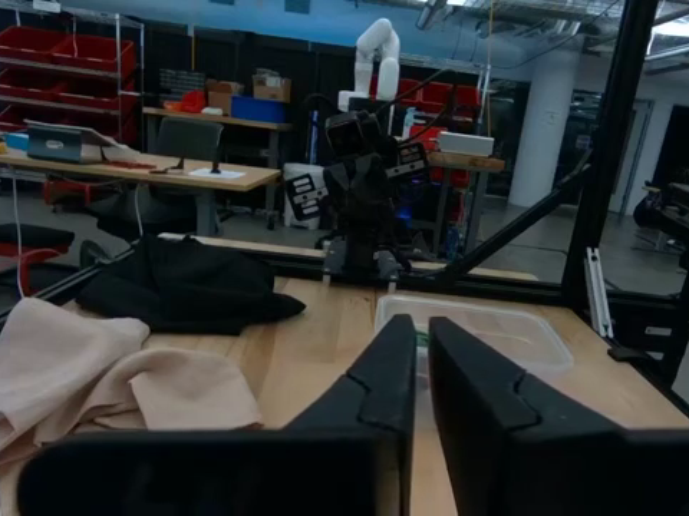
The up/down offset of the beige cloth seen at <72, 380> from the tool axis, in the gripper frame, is 0.152 metres down.
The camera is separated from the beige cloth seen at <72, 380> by 0.355 metres.
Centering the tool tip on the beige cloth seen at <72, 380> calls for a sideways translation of 0.249 metres to the left.
